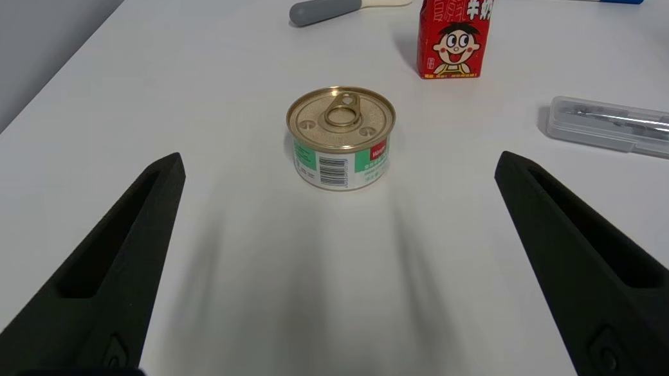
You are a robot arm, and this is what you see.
Does point 397,324 sit beyond the 30 cm mark from the camera?
Answer:
No
Do you see a small tin can anywhere?
Answer:
Yes
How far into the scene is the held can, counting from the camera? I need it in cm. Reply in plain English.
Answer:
I'd need a view that shows the held can, and this one doesn't.
From the camera's point of view, is point 500,236 or point 152,101 farther away? Reply in plain English.
Answer:
Point 152,101 is farther.
